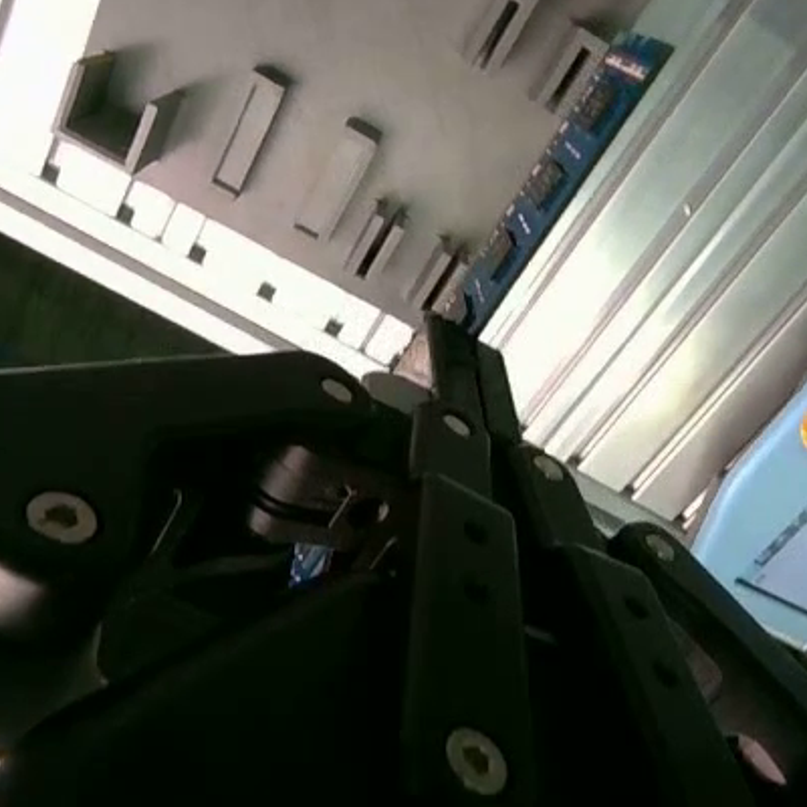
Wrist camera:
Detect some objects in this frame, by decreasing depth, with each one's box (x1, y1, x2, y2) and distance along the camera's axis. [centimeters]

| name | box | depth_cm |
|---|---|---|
| grey rectangular block | [410, 238, 470, 311] | 39.0 |
| grey rectangular block | [295, 117, 379, 240] | 38.0 |
| grey rectangular block | [345, 200, 391, 276] | 37.2 |
| grey rectangular block | [359, 210, 408, 278] | 37.1 |
| grey rectangular block | [212, 67, 289, 196] | 35.5 |
| grey rectangular block | [125, 89, 186, 176] | 35.0 |
| grey rectangular block | [56, 52, 115, 131] | 34.2 |
| grey rectangular block | [533, 26, 607, 113] | 33.7 |

